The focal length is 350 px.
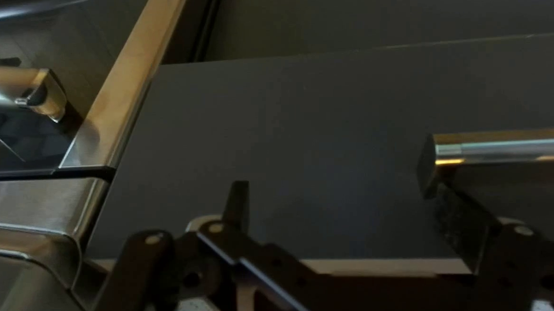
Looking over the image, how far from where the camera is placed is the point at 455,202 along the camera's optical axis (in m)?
0.14

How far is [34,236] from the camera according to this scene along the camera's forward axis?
17.5 cm

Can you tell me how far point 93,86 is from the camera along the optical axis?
299mm

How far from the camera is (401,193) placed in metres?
0.18

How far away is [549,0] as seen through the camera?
0.37 meters

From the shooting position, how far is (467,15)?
0.37 metres

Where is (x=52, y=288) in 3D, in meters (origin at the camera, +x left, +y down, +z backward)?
(0.107, 0.064, -0.166)

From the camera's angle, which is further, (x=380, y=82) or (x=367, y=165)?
(x=380, y=82)

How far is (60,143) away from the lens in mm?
238

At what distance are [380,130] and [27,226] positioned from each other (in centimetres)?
20.4

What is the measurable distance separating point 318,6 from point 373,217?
0.33 metres

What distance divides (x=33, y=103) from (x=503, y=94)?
0.29m

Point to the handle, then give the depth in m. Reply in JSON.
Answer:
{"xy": [511, 147], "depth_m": 0.147}

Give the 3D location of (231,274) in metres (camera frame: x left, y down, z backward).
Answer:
(0.013, 0.034, -0.099)

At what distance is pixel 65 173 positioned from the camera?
0.22 m

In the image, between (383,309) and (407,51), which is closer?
(383,309)

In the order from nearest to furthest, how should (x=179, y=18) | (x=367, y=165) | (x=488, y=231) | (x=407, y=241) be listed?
1. (x=488, y=231)
2. (x=407, y=241)
3. (x=367, y=165)
4. (x=179, y=18)

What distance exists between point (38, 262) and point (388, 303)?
0.528 feet
